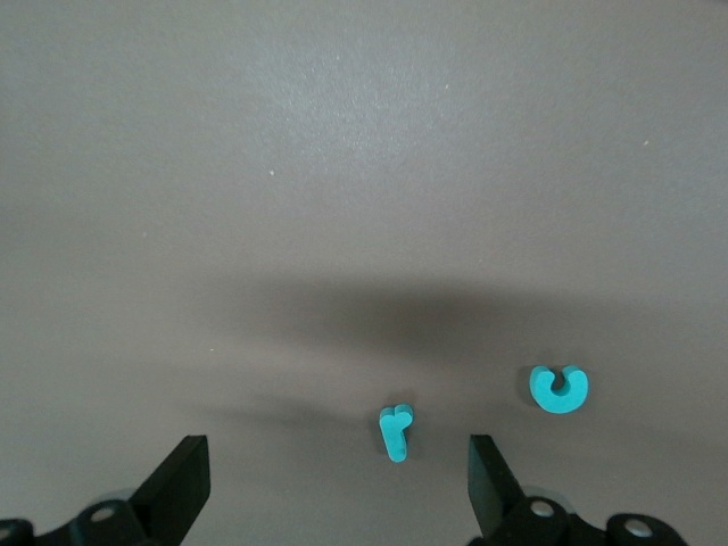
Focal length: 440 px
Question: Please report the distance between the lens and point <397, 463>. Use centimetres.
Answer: Approximately 22.2 cm.

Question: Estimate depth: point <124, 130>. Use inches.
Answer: About 8.0 in from the camera.

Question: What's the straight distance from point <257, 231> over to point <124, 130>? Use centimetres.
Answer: Looks like 7.7 cm.

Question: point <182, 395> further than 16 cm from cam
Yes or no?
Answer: Yes

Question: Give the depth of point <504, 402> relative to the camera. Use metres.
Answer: Maybe 0.214 m.

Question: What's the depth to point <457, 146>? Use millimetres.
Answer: Approximately 196 mm.

